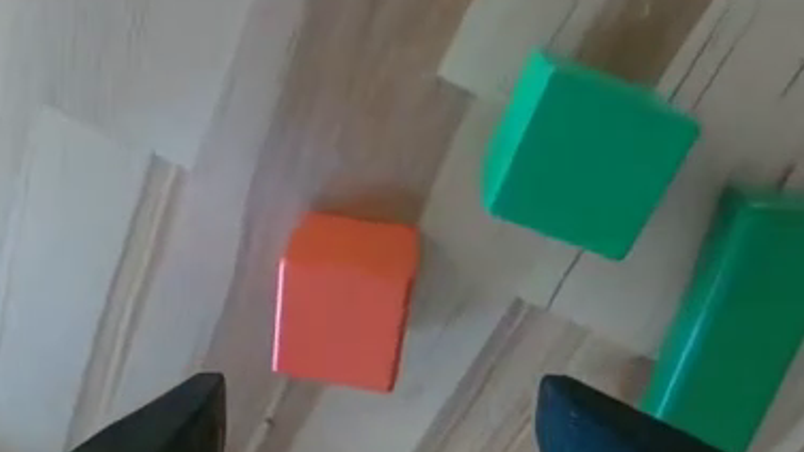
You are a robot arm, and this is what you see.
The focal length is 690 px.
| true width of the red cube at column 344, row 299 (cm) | 3.0 |
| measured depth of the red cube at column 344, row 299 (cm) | 15.9 |
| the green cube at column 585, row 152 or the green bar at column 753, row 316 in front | green cube |
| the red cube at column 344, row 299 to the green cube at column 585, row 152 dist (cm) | 6.0 |
